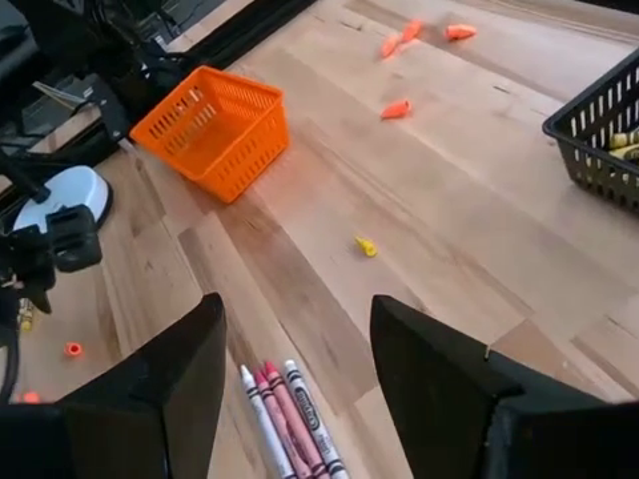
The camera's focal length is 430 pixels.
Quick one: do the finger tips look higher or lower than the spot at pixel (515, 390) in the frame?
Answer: The finger tips are higher in the frame.
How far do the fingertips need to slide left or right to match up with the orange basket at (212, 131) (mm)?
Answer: Close to 71 mm left.
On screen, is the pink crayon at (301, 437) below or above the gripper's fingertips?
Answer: The pink crayon at (301, 437) appears below the gripper's fingertips in the image.
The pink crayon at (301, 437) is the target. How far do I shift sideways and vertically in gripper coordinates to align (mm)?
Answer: It's 12 mm right and 149 mm down.
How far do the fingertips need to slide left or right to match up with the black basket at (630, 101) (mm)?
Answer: Close to 217 mm right.
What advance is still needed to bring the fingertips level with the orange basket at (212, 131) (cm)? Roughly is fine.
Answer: About 41 cm along the axis.
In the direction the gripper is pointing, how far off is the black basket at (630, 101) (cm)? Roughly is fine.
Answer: It's 18 cm.
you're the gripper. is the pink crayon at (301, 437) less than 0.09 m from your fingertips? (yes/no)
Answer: no
